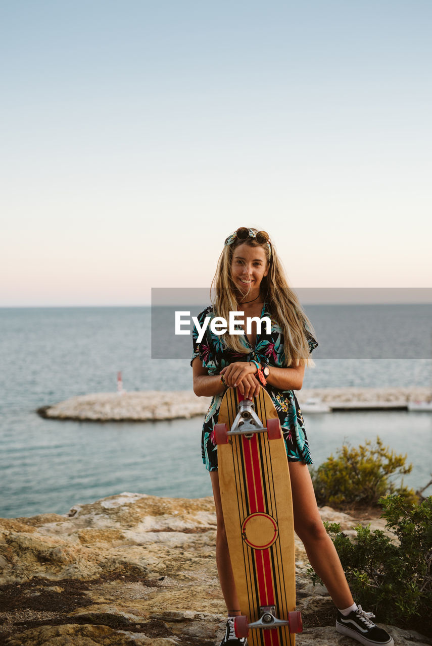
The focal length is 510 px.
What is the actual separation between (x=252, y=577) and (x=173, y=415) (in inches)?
966

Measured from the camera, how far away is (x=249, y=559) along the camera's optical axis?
242cm

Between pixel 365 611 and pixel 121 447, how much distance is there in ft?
64.3

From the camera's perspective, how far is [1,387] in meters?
40.8

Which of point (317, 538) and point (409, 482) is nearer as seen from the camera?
point (317, 538)

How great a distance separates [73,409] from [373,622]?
90.3 feet

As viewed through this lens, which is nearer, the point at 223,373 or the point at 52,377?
the point at 223,373

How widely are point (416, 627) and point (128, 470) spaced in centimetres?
1643

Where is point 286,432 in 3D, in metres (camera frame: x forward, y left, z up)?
(2.52, -0.35, -0.54)

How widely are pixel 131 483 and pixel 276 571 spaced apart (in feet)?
48.9

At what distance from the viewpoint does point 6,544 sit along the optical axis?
3.58m

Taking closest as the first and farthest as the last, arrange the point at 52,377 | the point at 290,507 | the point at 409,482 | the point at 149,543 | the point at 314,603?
1. the point at 290,507
2. the point at 314,603
3. the point at 149,543
4. the point at 409,482
5. the point at 52,377

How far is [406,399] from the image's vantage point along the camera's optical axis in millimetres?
29656

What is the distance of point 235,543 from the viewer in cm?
243

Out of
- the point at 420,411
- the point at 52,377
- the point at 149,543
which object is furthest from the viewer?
the point at 52,377

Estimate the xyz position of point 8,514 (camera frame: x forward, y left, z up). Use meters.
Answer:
(13.44, 5.51, -5.07)

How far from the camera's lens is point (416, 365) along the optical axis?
52906 mm

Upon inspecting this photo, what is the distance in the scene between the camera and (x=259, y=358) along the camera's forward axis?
2.56 metres

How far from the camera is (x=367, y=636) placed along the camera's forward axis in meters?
2.48

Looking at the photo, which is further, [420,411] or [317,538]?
[420,411]

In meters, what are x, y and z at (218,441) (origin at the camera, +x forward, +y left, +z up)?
(2.42, -0.01, -0.57)

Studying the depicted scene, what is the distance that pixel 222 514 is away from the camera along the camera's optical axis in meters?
2.52

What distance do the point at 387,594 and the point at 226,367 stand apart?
1489 mm
